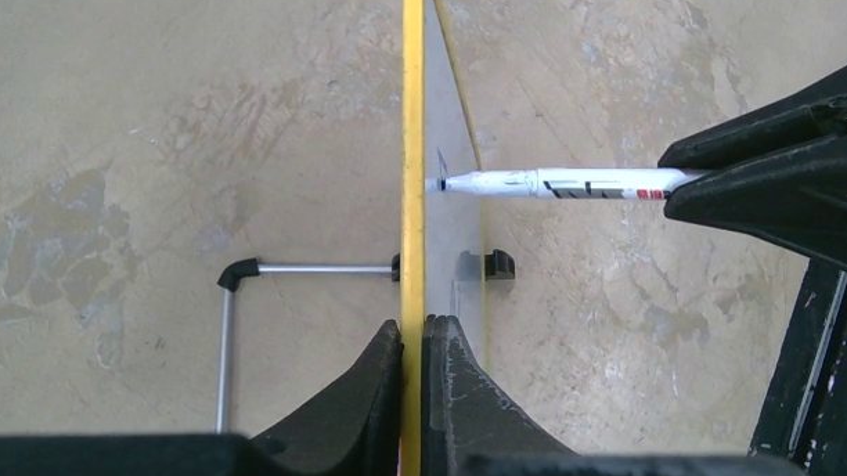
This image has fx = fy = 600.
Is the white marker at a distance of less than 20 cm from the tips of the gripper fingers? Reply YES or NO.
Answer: YES
